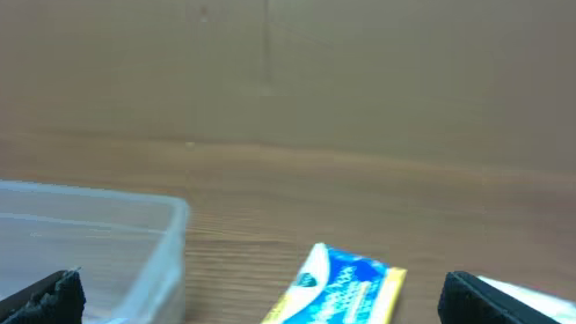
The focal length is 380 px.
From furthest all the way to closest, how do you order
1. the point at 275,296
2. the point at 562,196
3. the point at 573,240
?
the point at 562,196, the point at 573,240, the point at 275,296

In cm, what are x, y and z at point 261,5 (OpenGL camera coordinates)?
(-4.1, 23.8, -56.2)

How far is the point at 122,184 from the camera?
509 mm

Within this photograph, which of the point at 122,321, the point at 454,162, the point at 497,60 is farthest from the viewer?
the point at 454,162

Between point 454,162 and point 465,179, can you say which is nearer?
point 465,179

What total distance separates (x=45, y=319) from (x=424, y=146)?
613 mm

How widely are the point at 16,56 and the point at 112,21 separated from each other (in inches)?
8.06

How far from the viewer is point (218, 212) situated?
46.0 cm

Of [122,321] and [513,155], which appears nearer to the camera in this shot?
[122,321]

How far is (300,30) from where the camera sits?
1.873 feet

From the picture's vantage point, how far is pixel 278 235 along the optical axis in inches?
16.62

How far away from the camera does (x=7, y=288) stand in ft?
1.076

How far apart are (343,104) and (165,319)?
43.9cm

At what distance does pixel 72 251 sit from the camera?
34.4 centimetres

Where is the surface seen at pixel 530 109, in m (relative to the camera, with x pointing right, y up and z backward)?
(0.358, 0.079, -0.586)

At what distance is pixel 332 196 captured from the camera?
506 mm

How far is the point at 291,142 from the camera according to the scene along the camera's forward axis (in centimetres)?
64.3

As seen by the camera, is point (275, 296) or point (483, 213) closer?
point (275, 296)

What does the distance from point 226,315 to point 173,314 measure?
0.053 metres

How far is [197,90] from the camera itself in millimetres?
622

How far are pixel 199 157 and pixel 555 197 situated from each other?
50.0 centimetres

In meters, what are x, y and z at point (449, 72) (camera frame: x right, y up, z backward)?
(0.238, 0.134, -0.576)

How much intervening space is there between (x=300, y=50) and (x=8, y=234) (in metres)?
0.448
